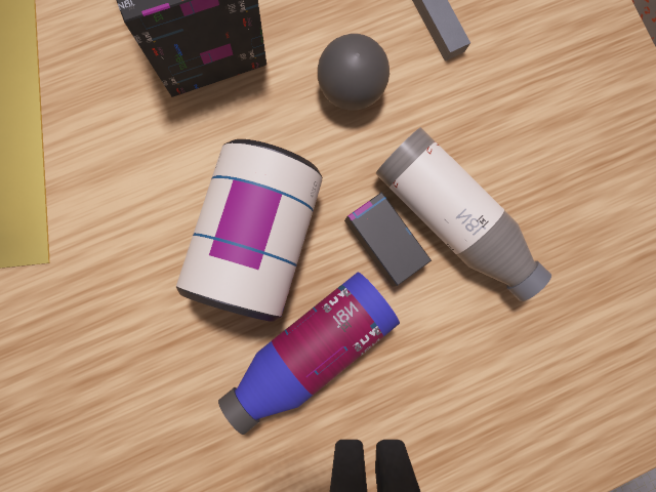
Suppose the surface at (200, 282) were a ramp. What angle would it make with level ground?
27 deg
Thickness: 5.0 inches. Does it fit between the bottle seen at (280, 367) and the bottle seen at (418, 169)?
No
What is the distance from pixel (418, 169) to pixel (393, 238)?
2.1 inches
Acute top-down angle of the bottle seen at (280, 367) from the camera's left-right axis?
38 deg
